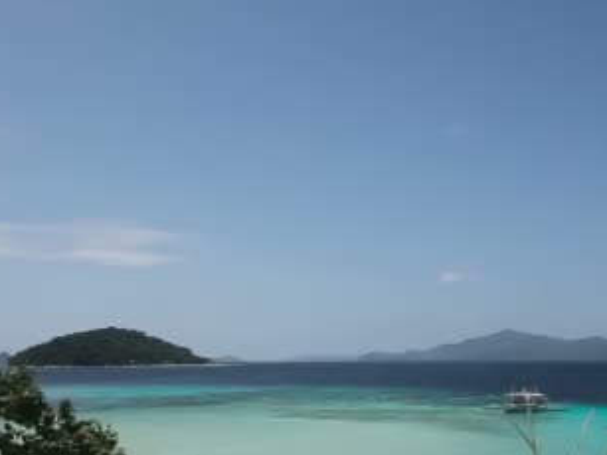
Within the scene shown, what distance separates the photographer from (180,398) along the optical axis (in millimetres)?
69113

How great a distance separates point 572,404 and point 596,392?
58.2 feet

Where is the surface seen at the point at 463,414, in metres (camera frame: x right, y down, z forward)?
(9.54, 11.15, 47.19)

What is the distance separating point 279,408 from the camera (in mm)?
55862

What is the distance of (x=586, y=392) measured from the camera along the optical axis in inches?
2843

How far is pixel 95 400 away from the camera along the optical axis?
66.1m

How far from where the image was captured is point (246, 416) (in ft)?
159

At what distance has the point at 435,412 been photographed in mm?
49416

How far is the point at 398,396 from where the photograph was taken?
69.9m

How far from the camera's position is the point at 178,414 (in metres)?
49.7

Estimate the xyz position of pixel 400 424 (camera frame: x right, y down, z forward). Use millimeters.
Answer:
(5023, 10195, 41272)

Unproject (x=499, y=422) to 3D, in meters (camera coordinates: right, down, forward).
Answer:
(10.13, 10.10, 40.82)

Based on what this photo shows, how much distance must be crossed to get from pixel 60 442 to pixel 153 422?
3908 centimetres

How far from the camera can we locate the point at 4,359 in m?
6.50
